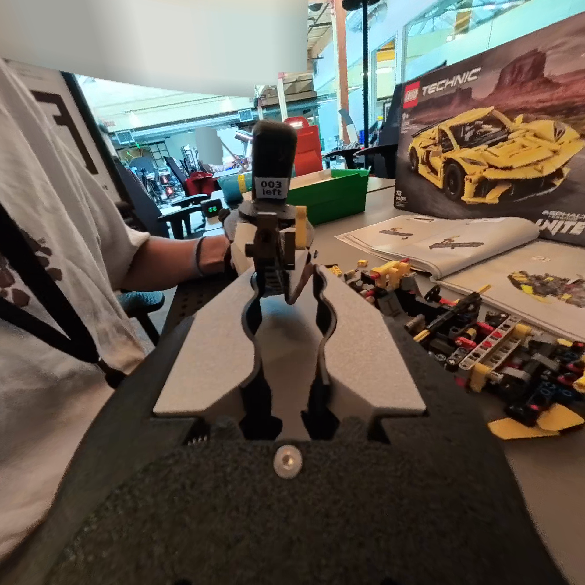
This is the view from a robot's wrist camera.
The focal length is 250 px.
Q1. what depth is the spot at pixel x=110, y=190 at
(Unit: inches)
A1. 23.8 in

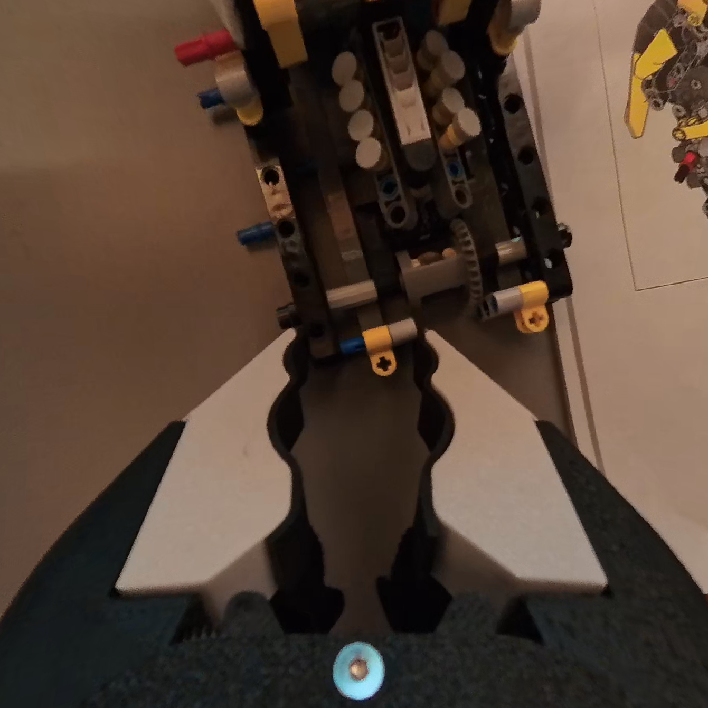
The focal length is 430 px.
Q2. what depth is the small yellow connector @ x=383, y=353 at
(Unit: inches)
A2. 5.3 in

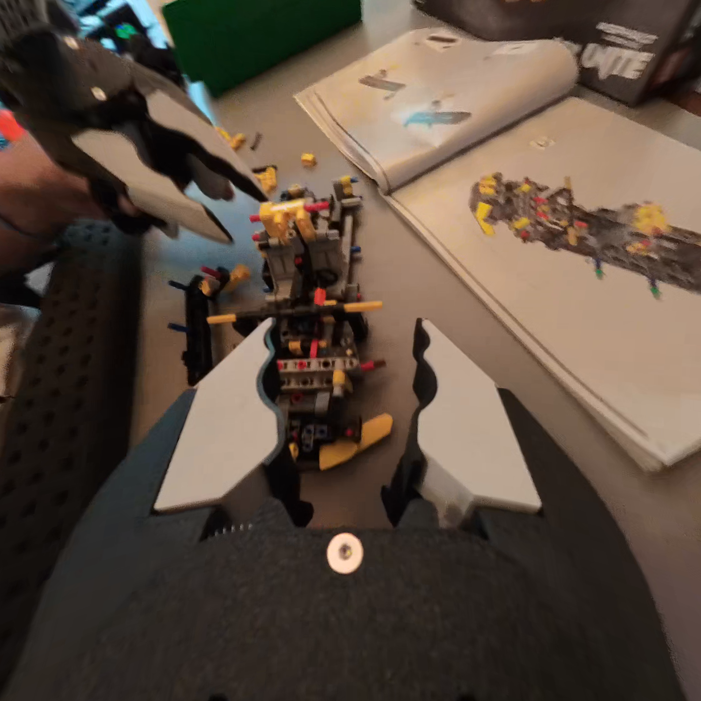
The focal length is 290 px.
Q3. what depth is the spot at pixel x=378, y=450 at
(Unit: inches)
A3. 7.0 in

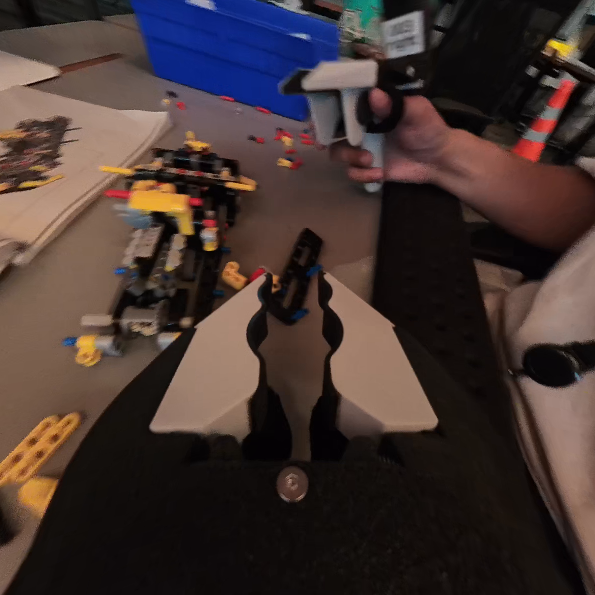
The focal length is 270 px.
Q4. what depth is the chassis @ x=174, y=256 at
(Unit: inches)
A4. 6.9 in

